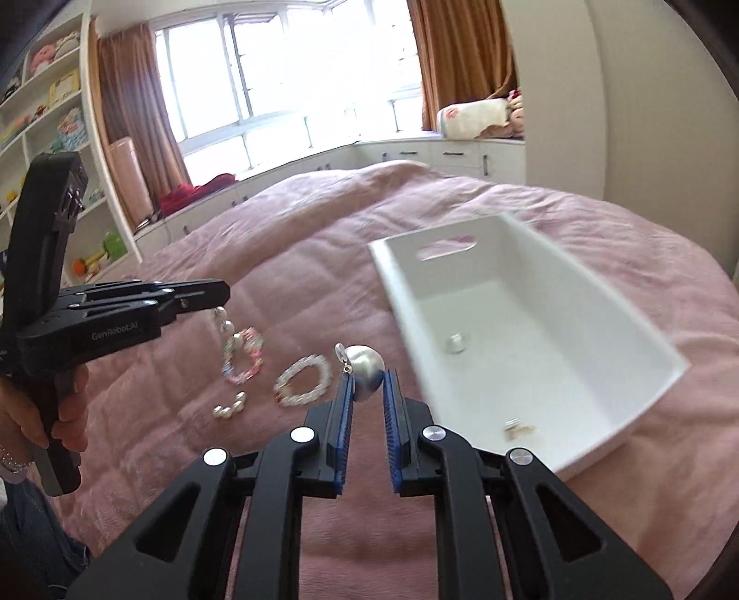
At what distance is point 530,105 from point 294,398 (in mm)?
1313

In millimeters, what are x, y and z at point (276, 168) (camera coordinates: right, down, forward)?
(-627, -928, 1677)

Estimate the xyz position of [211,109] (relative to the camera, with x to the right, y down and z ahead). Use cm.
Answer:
(-129.0, -161.4, 162.6)

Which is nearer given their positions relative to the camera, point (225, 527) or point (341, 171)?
point (225, 527)

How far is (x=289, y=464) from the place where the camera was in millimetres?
60

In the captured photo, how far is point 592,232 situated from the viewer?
403 mm

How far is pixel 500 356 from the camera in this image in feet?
0.898

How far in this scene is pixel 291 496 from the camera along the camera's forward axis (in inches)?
1.97

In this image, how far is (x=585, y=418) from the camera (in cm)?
18.8

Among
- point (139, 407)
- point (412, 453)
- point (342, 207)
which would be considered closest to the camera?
point (412, 453)

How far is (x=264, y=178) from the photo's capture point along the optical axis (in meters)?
1.639

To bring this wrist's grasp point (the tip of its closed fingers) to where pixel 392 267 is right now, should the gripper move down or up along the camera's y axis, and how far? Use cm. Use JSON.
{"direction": "up", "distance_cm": 7.3}

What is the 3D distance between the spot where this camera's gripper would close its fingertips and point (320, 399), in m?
0.172

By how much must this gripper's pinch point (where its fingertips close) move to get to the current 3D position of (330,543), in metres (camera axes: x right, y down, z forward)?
(-0.032, 0.152, 0.036)

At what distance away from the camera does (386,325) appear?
1.140 feet

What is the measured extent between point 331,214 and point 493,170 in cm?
127.9

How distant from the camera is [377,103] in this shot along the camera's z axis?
2299 mm

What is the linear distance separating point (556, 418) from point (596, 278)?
130 millimetres

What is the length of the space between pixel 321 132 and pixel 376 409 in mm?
2937

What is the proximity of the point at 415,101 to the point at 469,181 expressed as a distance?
194.1 cm

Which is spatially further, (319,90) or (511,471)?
(319,90)

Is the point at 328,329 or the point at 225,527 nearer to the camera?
the point at 225,527

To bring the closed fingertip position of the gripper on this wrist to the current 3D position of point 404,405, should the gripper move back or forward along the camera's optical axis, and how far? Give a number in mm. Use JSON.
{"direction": "back", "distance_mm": 36}

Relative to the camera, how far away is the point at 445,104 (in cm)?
167.4

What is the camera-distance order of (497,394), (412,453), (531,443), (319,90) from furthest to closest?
(319,90), (497,394), (531,443), (412,453)

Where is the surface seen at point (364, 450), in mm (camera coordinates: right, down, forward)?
(-5, 127, 228)

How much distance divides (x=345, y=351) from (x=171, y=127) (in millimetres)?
2237
